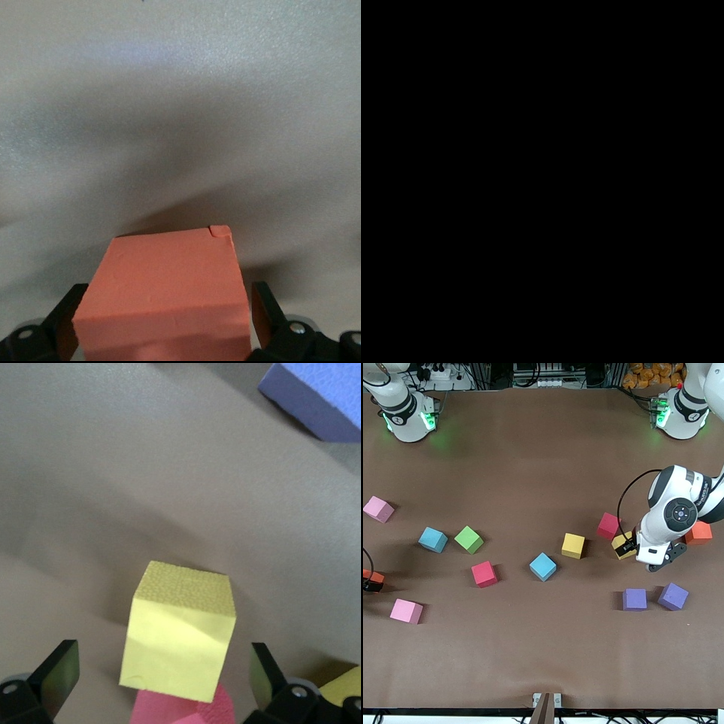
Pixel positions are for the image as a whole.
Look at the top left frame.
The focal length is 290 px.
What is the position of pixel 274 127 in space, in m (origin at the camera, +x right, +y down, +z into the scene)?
(0.044, -0.025, 0.133)

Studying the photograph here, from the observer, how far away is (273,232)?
149 millimetres

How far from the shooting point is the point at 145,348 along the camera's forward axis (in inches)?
3.99

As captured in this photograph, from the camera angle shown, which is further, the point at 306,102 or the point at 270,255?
the point at 270,255

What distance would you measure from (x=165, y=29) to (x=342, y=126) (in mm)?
91

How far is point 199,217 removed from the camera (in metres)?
0.149

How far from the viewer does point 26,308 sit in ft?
0.562

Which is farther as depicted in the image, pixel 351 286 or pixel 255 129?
pixel 351 286

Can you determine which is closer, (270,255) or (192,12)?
(192,12)

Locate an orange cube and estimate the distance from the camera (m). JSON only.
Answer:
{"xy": [162, 290], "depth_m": 0.107}

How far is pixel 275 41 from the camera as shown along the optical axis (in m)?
0.123

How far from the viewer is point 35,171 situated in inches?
5.74

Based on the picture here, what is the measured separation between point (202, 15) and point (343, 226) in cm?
12.1

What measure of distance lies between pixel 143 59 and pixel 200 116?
0.035m

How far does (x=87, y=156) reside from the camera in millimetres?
142

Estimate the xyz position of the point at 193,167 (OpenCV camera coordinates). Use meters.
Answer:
(0.006, -0.006, 0.141)

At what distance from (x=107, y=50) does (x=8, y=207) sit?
0.095 meters

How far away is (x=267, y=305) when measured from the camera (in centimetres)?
12.3
